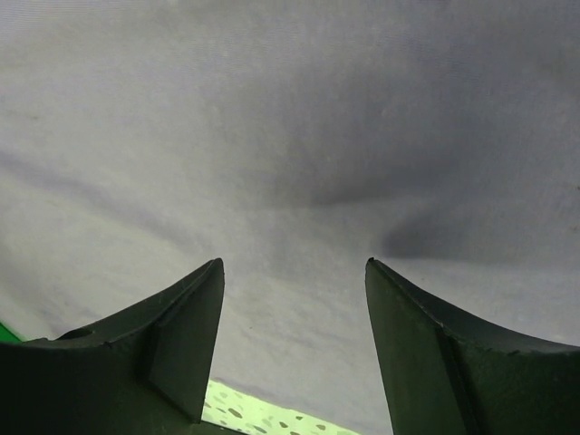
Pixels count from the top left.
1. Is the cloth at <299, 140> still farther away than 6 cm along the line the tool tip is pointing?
No.
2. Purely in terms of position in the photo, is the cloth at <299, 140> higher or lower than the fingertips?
Higher.
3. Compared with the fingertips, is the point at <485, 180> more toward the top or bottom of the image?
Top.
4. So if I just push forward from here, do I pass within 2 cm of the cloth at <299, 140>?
No.
